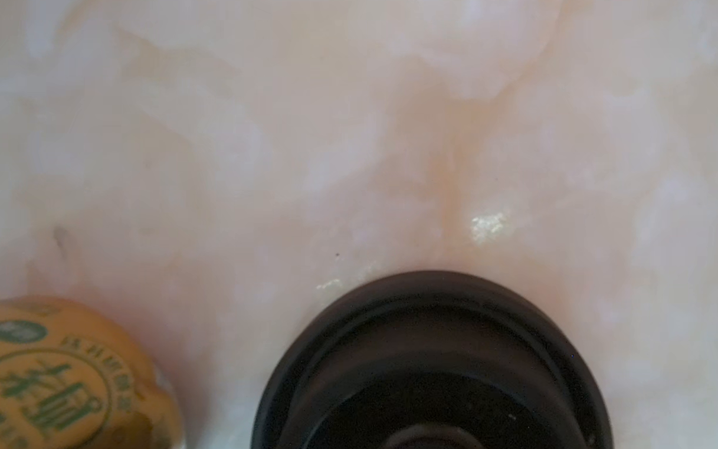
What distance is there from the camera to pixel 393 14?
3.78 inches

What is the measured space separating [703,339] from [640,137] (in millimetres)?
51

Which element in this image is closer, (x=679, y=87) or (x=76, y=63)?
(x=679, y=87)

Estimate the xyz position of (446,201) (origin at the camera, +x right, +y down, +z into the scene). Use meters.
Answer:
(0.023, -0.005, 0.096)

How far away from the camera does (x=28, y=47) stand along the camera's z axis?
4.45 inches

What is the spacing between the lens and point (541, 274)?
93mm

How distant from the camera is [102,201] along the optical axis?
112 mm

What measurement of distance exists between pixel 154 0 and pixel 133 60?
0.014m

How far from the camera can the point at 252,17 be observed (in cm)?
10.2

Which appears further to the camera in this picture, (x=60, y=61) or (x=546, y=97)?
(x=60, y=61)

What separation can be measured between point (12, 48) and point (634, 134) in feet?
0.496

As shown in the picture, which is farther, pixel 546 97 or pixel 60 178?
pixel 60 178

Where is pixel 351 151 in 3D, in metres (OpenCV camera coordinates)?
(0.000, -0.016, 0.100)

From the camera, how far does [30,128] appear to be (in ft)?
0.375

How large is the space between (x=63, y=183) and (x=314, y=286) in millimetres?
66

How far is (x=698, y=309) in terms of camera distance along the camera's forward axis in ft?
0.281

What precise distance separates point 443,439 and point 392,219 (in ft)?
0.158

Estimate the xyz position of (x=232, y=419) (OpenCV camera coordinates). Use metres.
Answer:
(-0.031, 0.047, 0.108)

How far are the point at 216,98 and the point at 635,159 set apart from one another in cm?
10.3

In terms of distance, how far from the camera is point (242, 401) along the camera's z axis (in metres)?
0.107

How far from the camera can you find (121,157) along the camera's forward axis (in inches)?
4.35
